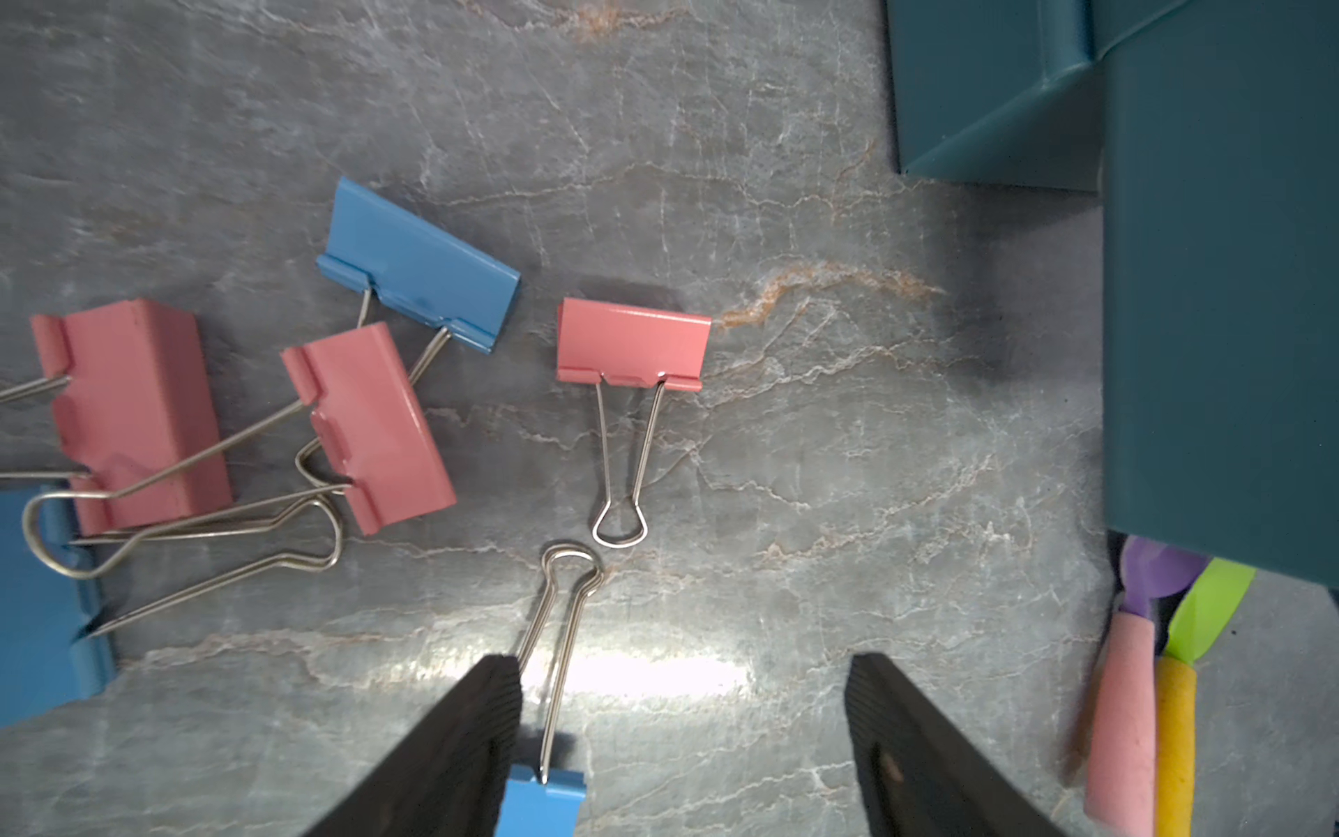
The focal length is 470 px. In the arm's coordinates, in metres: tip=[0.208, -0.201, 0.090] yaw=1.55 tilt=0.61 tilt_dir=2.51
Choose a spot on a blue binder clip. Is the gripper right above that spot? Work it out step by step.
Blue binder clip: pixel (541, 803)
Spot straight below the gripper: (592, 570)
Error right in the image ≈ -0.019 m
Error up in the image ≈ -0.065 m
Image right, in the arm's axes = (cos(yaw), sin(yaw)) = (cos(1.55), sin(1.55)) = (0.021, 1.000)
Image up, in the arm's axes = (-sin(yaw), cos(yaw)) = (-1.000, 0.021)
Move = error right × image right + error up × image up = -0.019 × (0.021, 1.000) + (-0.065) × (-1.000, 0.021) = (0.065, -0.020) m
New position = tip + move = (0.208, -0.201) + (0.065, -0.020) = (0.273, -0.221) m
Distance to move = √(0.065² + (-0.020)²) = 0.068 m
Lined up (within 0.02 m)? 0.068 ≥ 0.02, so no
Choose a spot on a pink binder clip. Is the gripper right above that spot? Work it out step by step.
Pink binder clip: pixel (621, 344)
Spot straight below the gripper: (592, 570)
Error right in the image ≈ 0.005 m
Error up in the image ≈ 0.073 m
Image right, in the arm's axes = (cos(yaw), sin(yaw)) = (cos(1.55), sin(1.55)) = (0.021, 1.000)
Image up, in the arm's axes = (-sin(yaw), cos(yaw)) = (-1.000, 0.021)
Move = error right × image right + error up × image up = 0.005 × (0.021, 1.000) + 0.073 × (-1.000, 0.021) = (-0.073, 0.007) m
New position = tip + move = (0.208, -0.201) + (-0.073, 0.007) = (0.135, -0.194) m
Distance to move = √((-0.073)² + 0.007²) = 0.073 m
Lined up (within 0.02 m)? 0.073 ≥ 0.02, so no
